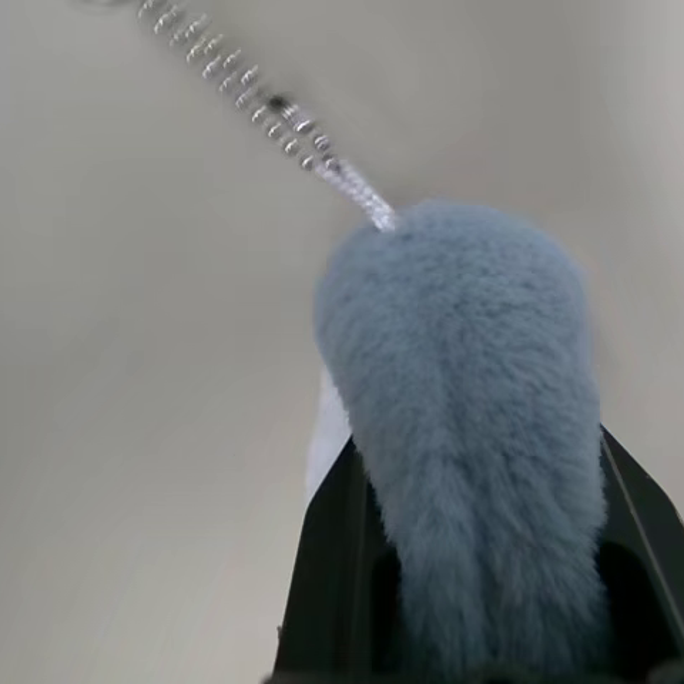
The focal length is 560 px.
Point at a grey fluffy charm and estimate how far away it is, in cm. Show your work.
Location: (460, 429)
Endpoints: (362, 456), (599, 425)
Apparent size = sqrt((599 - 362)**2 + (456 - 425)**2) = 239 px
Real size ~ 2.9 cm
Distance from the camera = focal length * real size / apparent size = 560 * 2.9 / 239 = 6.8 cm
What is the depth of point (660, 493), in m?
0.066
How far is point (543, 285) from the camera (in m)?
0.072
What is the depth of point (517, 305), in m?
0.069
